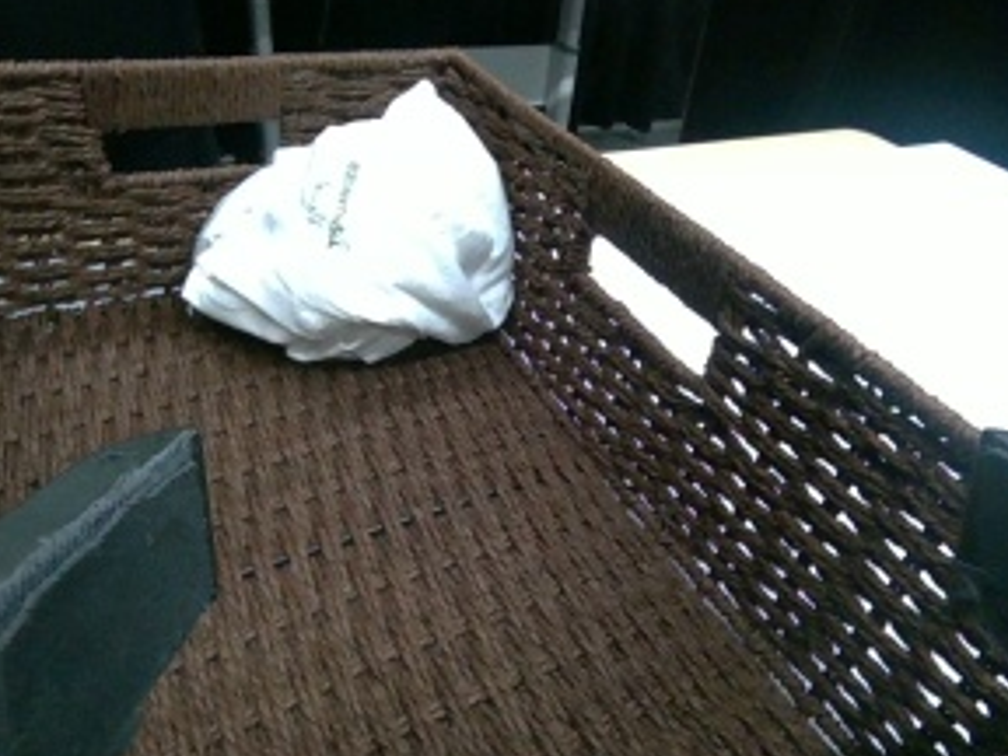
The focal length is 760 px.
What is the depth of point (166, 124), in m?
0.338
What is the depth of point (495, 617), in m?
0.260
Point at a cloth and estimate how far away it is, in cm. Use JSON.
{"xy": [358, 229], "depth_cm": 31.3}
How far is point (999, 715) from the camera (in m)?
0.186
